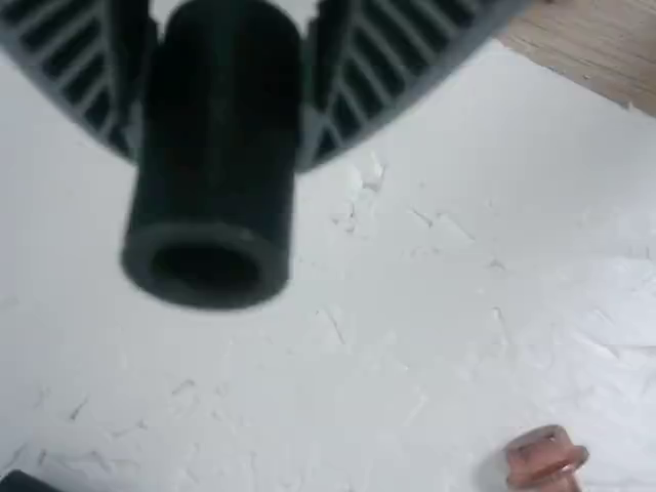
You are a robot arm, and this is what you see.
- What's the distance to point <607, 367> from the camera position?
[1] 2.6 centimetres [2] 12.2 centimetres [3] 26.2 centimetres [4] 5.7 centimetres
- 3
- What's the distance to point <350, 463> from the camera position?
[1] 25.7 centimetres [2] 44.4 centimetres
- 1
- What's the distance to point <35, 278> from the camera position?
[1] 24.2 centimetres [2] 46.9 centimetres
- 1
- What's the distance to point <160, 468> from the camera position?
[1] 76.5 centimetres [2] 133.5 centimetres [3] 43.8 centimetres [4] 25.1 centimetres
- 4
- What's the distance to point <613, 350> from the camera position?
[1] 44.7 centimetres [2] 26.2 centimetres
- 2
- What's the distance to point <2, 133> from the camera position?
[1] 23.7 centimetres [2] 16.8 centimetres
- 1
